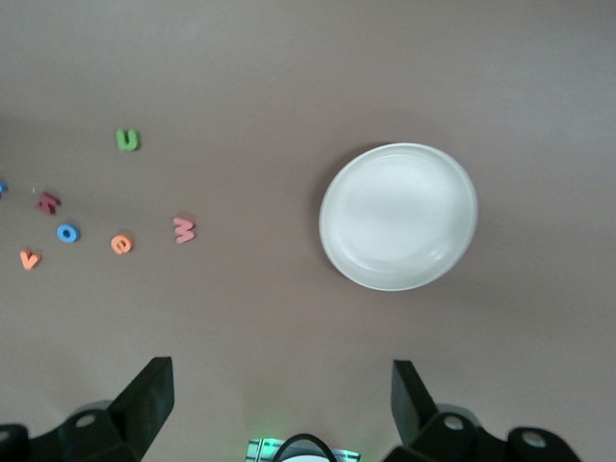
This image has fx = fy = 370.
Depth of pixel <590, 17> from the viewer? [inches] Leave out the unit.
16.5
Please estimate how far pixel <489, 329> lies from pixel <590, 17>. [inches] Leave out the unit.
16.4
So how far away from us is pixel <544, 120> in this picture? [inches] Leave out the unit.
18.0
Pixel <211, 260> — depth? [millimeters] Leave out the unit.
519
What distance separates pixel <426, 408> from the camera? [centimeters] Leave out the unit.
11.4
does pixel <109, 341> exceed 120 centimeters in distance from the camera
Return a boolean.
false
